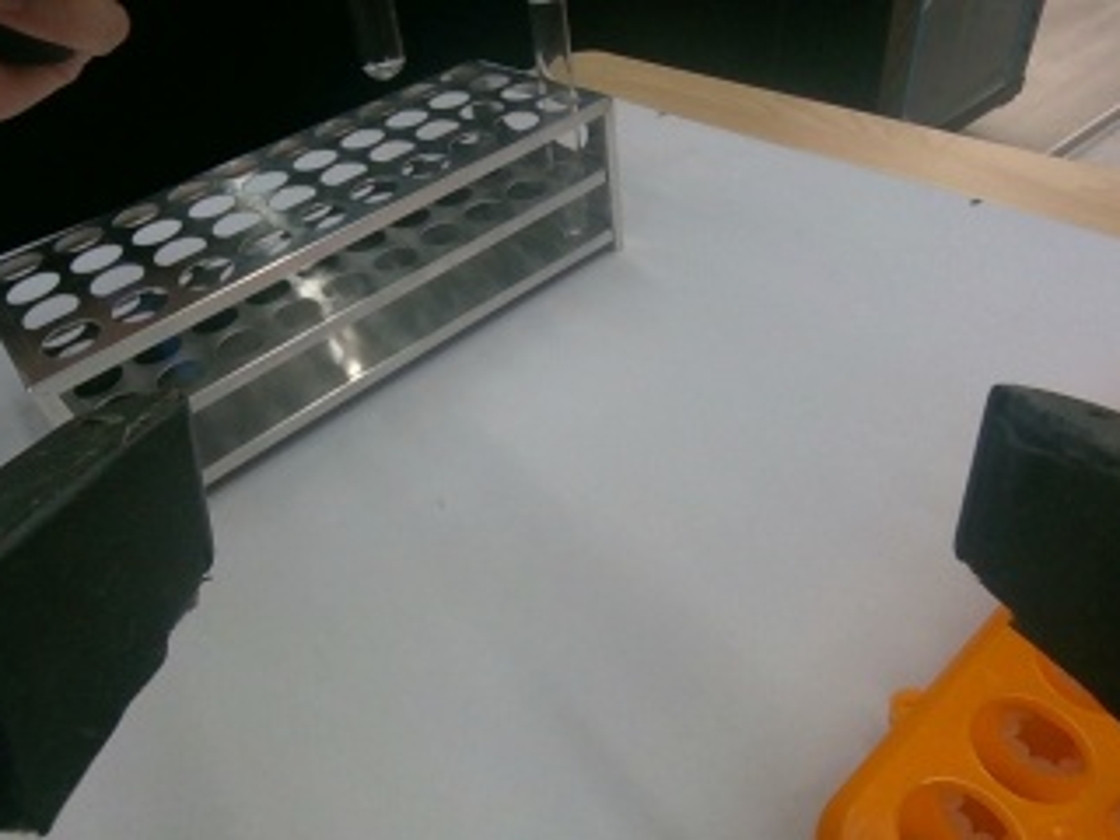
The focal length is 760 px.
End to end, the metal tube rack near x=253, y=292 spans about 24.2 cm.
